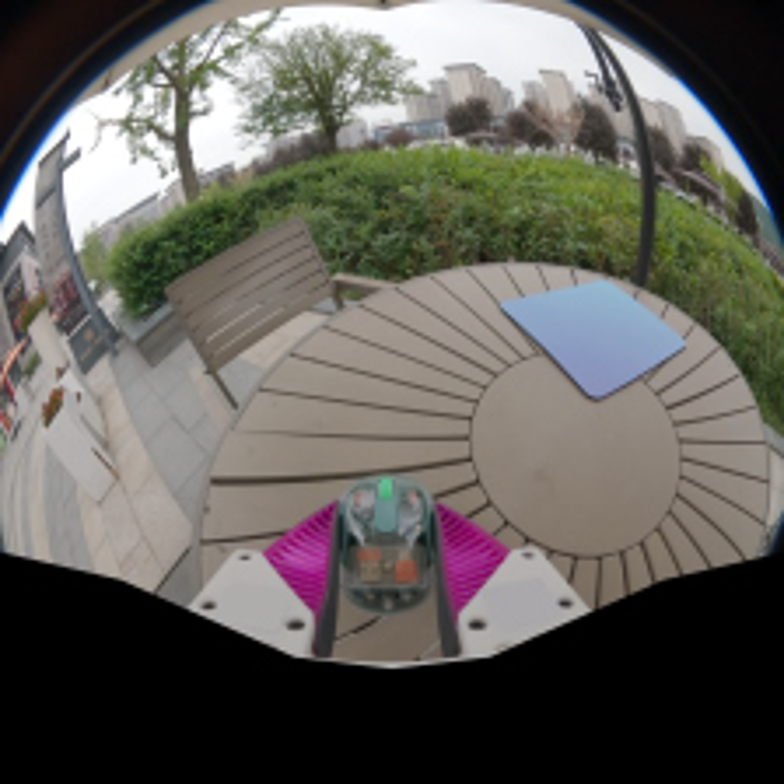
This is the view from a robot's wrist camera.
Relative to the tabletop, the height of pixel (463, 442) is 0mm.
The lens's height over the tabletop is 234mm.
